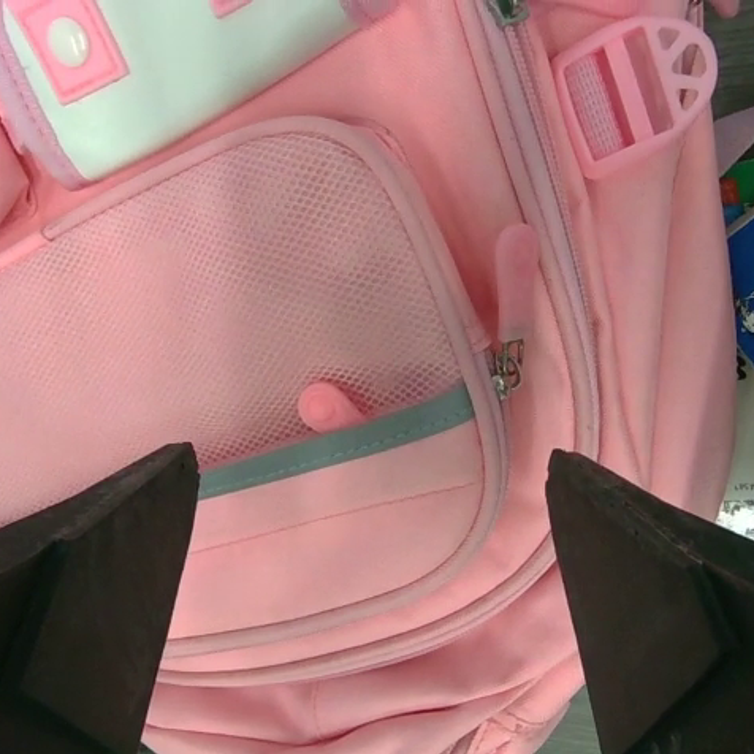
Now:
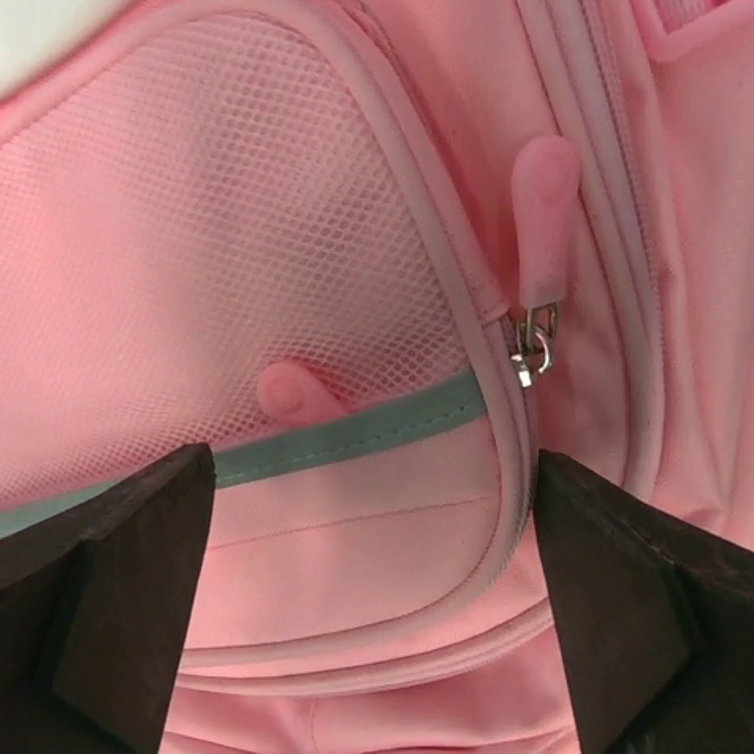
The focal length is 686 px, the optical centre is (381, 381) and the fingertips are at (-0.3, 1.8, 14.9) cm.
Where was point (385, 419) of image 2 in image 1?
[399, 424]
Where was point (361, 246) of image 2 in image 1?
[387, 296]
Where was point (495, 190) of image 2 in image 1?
[479, 261]
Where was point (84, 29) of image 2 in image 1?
[174, 134]
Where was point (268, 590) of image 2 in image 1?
[292, 572]
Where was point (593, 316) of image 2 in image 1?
[548, 348]
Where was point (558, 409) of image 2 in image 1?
[524, 417]
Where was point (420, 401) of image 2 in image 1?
[423, 410]
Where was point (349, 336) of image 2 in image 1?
[373, 363]
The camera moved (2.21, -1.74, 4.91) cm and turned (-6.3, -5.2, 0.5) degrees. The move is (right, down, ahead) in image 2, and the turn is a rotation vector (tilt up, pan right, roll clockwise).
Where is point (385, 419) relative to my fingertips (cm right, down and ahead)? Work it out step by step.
In image 1: (399, 424)
Lens distortion: small
Without the rotation = (399, 424) rotated by (6.3, 5.2, -0.5) degrees = (462, 348)
Disparity in x = 462 - 385 = 77 px
Pixels from centre = 462 - 381 = 81 px
Depth = (focal length * move right - pixels from centre * move ahead) / disparity = (686 * 2.21 - 81 * 4.91) / 77 = (1516.06 - 397.71) / 77 = 1118.35 / 77 = 14.5 cm
Right of the camera = (x - centre x) * depth / focal length = (385 - 381) * 14.5 / 686 = 0.1 cm
Down from the camera = (y - centre y) * depth / focal length = (419 - 381) * 14.5 / 686 = 0.8 cm
From the fingertips = (right, down, depth) - fingertips = (0.1, 0.8, 14.5) - (-0.3, 1.8, 14.9) = (0.4, -1.0, -0.4) cm
Between the fingers? maybe
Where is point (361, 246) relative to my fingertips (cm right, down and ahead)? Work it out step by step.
In image 1: (387, 296)
Lens distortion: small
Without the rotation = (387, 296) rotated by (6.3, 5.2, -0.5) degrees = (449, 217)
Disparity in x = 449 - 361 = 88 px
Pixels from centre = 449 - 381 = 68 px
Depth = (focal length * move right - pixels from centre * move ahead) / disparity = (686 * 2.21 - 68 * 4.91) / 88 = (1516.06 - 333.88) / 88 = 1182.18 / 88 = 13.4 cm
Right of the camera = (x - centre x) * depth / focal length = (361 - 381) * 13.4 / 686 = -0.4 cm
Down from the camera = (y - centre y) * depth / focal length = (246 - 381) * 13.4 / 686 = -2.6 cm
From the fingertips = (right, down, depth) - fingertips = (-0.4, -2.6, 13.4) - (-0.3, 1.8, 14.9) = (-0.1, -4.4, -1.5) cm
Between the fingers? no
